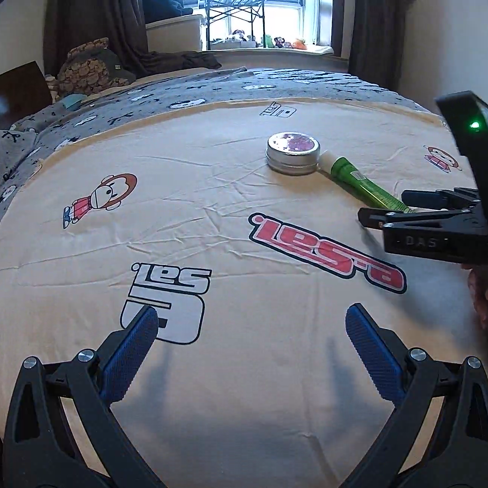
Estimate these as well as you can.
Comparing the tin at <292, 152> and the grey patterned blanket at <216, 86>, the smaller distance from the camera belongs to the tin.
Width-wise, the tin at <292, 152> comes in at 6.4 cm.
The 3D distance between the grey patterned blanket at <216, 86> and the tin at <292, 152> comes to 54.6 cm.
